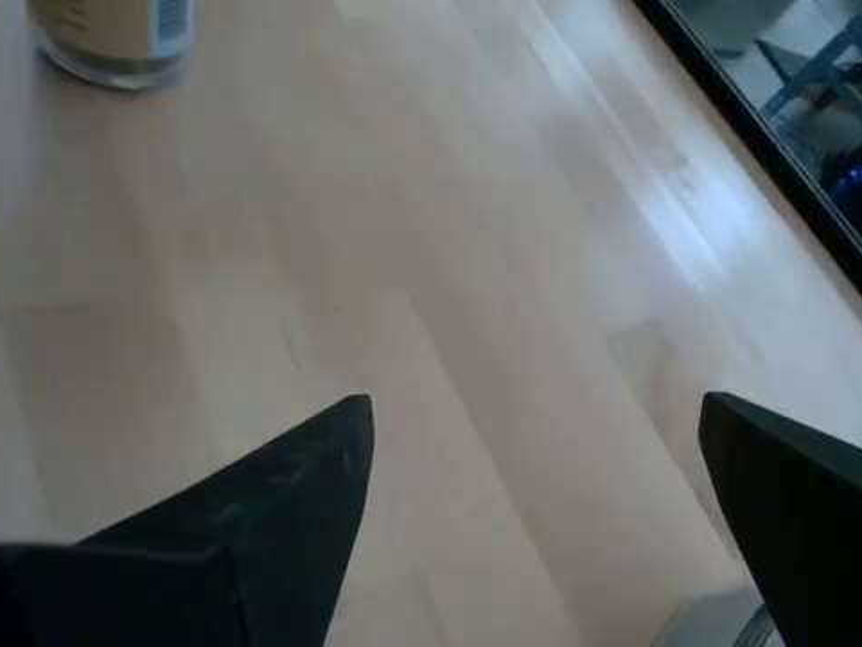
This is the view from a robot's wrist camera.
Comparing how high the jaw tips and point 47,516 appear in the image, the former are higher.
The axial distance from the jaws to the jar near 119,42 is 0.16 m.
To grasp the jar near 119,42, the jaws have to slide left.
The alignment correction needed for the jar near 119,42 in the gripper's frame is 0.16 m left and 0.08 m up.
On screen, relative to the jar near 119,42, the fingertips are lower.
